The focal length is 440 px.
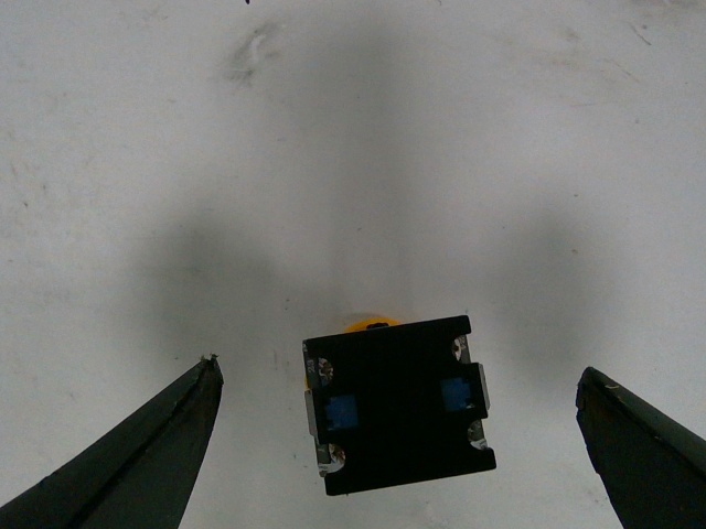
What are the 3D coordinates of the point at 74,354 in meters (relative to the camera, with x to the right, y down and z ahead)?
(-0.099, 0.030, 0.155)

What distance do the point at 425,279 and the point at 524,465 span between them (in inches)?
2.91

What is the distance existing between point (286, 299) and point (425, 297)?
0.166ft

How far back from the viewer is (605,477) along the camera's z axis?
90 millimetres

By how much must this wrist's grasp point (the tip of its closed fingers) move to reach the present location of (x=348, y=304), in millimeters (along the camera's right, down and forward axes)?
(-11, -9, 59)

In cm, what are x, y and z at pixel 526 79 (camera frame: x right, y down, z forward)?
(7.0, -7.7, 17.6)

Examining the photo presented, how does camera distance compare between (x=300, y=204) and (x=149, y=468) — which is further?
(x=300, y=204)

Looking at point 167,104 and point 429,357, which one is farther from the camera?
point 167,104

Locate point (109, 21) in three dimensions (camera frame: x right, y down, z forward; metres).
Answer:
(-0.098, -0.100, 0.175)

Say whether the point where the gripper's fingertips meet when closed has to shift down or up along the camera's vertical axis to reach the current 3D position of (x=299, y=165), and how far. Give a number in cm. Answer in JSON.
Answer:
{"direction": "up", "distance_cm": 6.1}

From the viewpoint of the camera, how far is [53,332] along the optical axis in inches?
6.17

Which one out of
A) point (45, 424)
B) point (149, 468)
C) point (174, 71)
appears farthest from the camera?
point (174, 71)

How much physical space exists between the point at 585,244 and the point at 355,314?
9.1 centimetres

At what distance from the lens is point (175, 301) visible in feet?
0.52

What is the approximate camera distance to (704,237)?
168 millimetres

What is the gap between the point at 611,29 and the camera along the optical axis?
0.18 m

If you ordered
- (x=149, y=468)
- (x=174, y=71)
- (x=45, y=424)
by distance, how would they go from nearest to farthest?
(x=149, y=468)
(x=45, y=424)
(x=174, y=71)

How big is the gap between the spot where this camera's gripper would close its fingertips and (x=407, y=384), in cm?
1.4

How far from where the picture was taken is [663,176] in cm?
17.1

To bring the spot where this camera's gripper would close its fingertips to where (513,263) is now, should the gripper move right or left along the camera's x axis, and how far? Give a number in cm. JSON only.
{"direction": "right", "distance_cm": 5.1}

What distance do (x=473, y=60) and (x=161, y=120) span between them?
12.6 cm

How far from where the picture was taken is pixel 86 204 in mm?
164

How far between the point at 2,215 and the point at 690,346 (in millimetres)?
260

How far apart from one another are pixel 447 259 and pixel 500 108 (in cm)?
6.5

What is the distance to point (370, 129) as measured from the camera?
0.561 feet

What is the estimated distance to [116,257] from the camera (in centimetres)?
16.1
